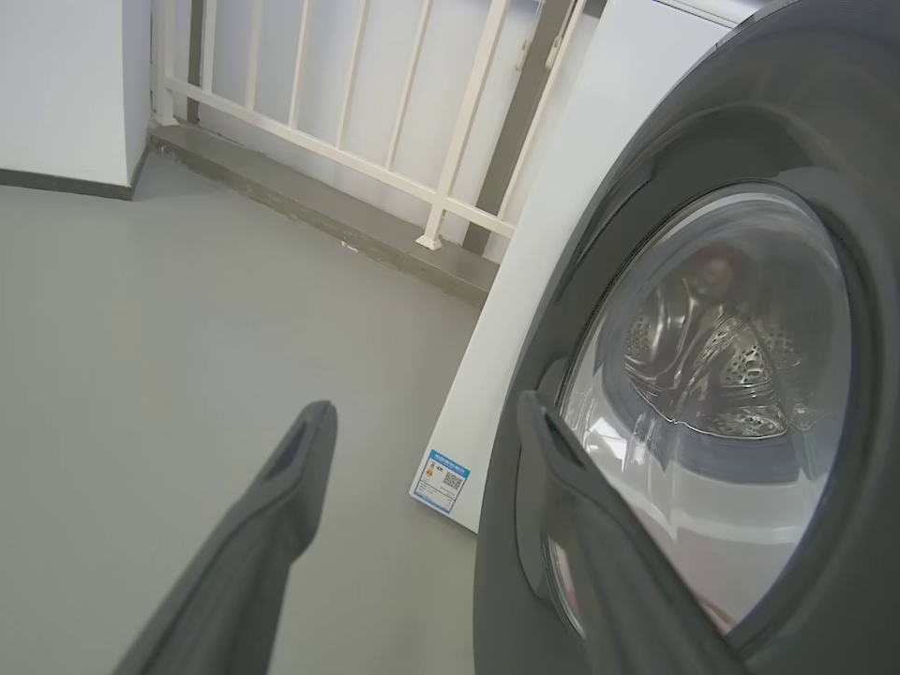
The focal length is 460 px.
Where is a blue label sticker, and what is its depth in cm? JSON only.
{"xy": [447, 481], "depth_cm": 63.4}
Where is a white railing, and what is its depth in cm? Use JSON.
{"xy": [445, 202], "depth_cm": 123.3}
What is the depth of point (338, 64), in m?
1.19
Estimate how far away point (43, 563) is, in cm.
46.2
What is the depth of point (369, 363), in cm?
92.2
